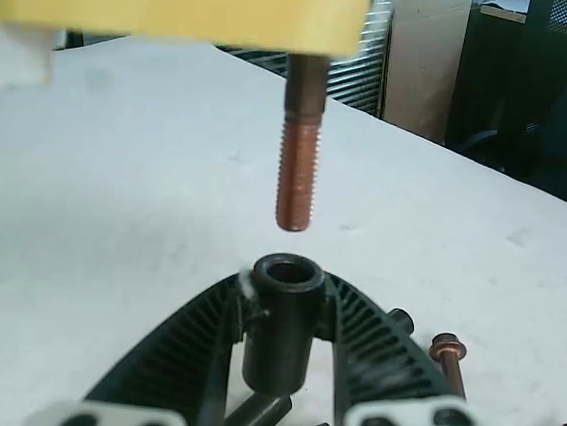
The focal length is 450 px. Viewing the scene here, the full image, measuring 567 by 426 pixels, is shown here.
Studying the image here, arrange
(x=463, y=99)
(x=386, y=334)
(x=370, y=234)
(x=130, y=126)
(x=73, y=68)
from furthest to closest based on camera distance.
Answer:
1. (x=463, y=99)
2. (x=73, y=68)
3. (x=130, y=126)
4. (x=370, y=234)
5. (x=386, y=334)

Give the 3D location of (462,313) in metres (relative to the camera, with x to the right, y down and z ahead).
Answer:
(0.138, 0.078, 0.344)

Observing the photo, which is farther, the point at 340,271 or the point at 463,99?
the point at 463,99

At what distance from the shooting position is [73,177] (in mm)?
459

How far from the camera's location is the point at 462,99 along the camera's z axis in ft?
7.550

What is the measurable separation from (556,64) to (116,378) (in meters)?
0.665

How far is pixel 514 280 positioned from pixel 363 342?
337 millimetres

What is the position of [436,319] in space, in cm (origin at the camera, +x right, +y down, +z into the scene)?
(11.5, 8.0, 33.5)

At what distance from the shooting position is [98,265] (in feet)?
1.180

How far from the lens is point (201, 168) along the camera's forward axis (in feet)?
1.593

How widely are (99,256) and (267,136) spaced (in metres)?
0.263

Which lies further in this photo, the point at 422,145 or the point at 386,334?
the point at 422,145

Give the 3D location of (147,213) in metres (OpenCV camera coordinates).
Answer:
(-0.124, 0.001, 0.414)

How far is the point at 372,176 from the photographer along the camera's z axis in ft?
1.623

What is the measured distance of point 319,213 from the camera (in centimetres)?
42.8

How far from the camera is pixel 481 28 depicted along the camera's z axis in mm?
2143

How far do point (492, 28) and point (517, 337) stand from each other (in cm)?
220.4

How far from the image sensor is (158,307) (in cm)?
32.8

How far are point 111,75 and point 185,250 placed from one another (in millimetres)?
426

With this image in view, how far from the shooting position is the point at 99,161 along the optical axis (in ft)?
1.597

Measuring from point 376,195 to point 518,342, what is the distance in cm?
19.4

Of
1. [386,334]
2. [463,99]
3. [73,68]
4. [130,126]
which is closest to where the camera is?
[386,334]
